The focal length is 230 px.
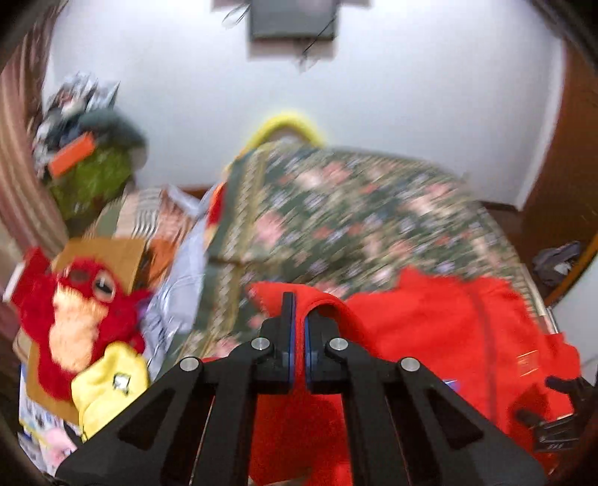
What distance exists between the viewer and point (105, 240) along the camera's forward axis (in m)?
0.491

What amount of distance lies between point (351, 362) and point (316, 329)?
0.082 ft

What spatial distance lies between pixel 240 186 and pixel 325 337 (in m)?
0.345

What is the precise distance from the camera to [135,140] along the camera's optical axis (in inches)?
36.87

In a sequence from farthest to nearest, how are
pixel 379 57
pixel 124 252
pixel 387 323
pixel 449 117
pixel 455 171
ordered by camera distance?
1. pixel 455 171
2. pixel 449 117
3. pixel 379 57
4. pixel 124 252
5. pixel 387 323

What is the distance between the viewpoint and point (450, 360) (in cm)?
20.5

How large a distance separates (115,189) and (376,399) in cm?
140.9

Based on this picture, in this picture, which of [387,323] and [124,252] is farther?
[124,252]

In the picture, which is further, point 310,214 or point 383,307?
point 310,214

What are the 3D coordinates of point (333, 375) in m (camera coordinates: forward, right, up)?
(0.068, 0.012, -0.046)

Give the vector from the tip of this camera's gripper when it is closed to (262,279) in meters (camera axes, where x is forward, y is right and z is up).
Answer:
(0.211, -0.054, -0.021)

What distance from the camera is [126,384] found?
218mm

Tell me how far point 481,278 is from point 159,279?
29.63 inches

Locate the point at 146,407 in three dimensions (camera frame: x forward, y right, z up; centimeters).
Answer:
(4.3, -4.6, -4.9)

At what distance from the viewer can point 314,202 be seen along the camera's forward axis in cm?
39.8

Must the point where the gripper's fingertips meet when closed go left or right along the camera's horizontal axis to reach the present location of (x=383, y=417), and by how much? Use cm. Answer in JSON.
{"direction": "right", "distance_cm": 2.3}

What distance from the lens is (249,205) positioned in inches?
14.58

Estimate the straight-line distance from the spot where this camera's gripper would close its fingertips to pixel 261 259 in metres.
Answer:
0.212

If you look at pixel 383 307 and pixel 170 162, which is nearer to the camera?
pixel 383 307

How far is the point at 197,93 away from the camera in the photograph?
0.886m

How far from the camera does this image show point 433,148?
1122 millimetres

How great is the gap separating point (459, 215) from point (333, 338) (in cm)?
47.2

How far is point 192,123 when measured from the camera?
0.997 m

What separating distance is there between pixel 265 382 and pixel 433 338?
0.258 metres

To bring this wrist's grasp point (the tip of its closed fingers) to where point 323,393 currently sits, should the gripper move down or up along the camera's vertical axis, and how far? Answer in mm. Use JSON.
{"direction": "down", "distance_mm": 20}

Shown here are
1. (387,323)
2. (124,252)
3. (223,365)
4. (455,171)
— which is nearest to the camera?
(223,365)

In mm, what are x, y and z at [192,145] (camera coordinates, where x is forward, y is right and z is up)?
(1089, -584, 526)
